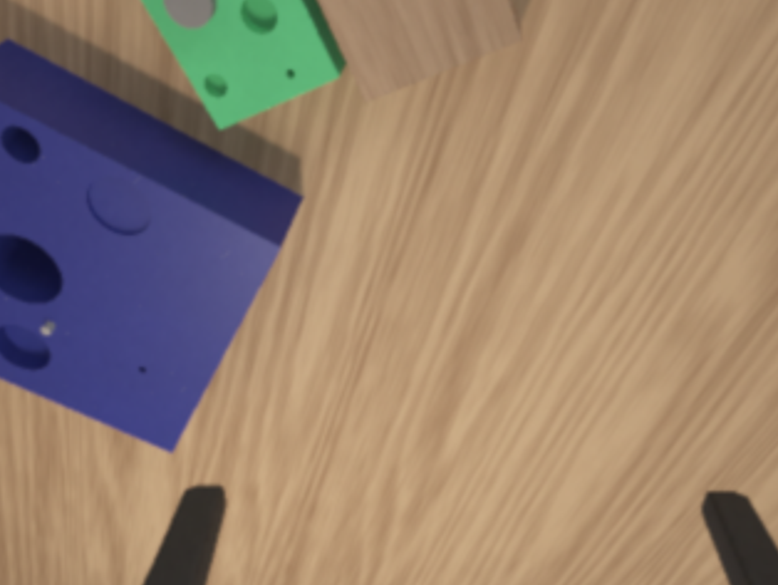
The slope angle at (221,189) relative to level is 90 degrees.
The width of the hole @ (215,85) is 1.2 centimeters.
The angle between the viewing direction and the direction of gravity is 36 degrees.
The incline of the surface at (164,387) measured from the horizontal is 0 degrees.
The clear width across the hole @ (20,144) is 2.1 centimeters.
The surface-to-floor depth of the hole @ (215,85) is 0.7 centimeters.
